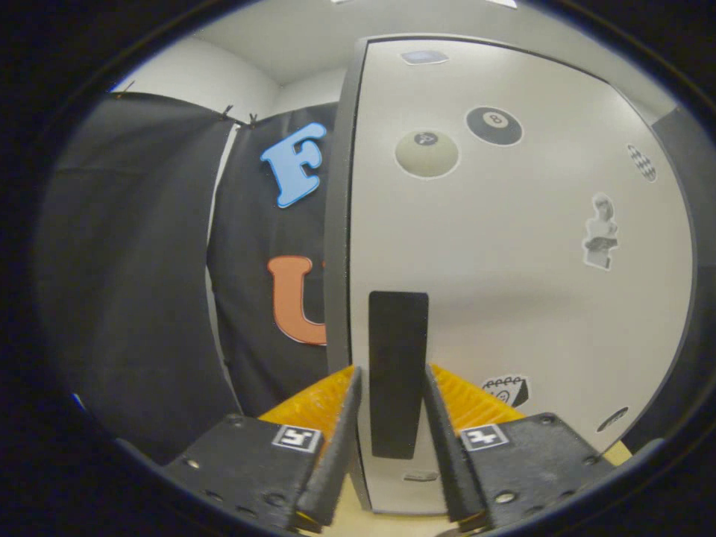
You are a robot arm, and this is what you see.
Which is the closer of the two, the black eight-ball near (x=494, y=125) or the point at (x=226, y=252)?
The black eight-ball near (x=494, y=125) is closer to the camera.
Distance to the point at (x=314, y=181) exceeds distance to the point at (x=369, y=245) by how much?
The point at (x=314, y=181) is 62.7 cm farther back.
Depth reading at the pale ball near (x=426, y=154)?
The depth is 15.6 cm.
